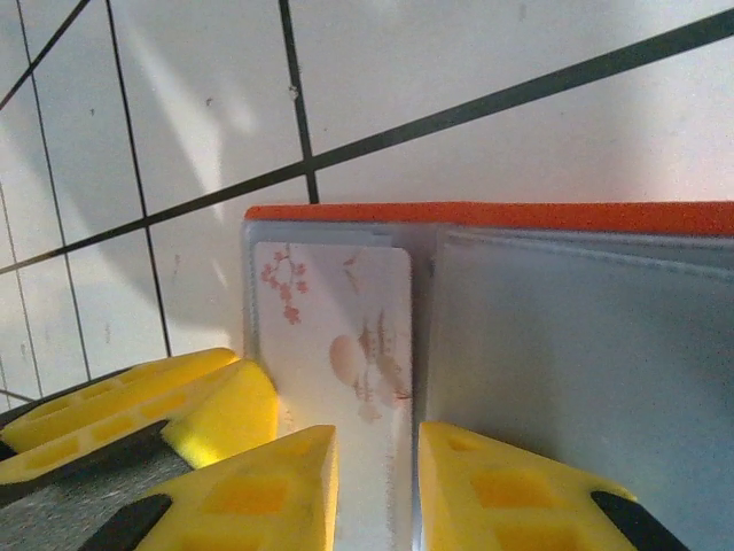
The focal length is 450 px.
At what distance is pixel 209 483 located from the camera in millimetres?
68

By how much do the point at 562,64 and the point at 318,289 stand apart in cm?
7.6

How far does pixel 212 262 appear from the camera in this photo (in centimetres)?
16.3

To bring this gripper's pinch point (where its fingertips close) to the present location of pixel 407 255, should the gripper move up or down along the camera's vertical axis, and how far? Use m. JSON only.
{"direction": "up", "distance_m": 0.040}

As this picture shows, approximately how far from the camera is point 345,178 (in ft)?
0.389

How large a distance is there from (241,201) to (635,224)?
0.373ft

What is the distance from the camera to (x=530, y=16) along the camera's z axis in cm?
8.5

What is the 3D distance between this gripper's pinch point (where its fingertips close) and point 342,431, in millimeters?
30

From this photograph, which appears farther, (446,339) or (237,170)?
(237,170)

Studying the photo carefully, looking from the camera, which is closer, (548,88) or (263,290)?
(548,88)

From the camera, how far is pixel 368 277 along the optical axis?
11.0 cm

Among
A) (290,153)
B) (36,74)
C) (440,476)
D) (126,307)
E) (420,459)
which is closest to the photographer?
(440,476)

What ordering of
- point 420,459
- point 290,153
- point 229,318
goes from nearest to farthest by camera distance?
point 420,459, point 290,153, point 229,318

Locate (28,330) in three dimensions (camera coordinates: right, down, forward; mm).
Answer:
(-243, 36, 322)

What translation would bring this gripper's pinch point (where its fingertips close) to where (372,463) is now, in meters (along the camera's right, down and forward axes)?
(-0.001, 0.012, 0.022)

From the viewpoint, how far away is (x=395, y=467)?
4.36 inches

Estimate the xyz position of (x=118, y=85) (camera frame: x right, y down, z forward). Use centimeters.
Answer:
(-10.4, -8.2, 18.8)

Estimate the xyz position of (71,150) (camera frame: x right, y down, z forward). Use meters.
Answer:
(-0.150, -0.066, 0.229)

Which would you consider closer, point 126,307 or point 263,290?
point 263,290

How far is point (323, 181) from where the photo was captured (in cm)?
12.4

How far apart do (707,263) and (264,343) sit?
0.112 metres

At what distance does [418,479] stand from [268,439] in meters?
0.042

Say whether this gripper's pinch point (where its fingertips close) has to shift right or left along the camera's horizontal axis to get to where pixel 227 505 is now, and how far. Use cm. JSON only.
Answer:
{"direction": "left", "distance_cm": 2.3}

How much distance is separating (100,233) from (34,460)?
0.493 feet

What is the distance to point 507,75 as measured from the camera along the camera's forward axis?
3.51 inches

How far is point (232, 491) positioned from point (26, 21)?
11.40 inches

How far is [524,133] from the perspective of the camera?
0.089 m
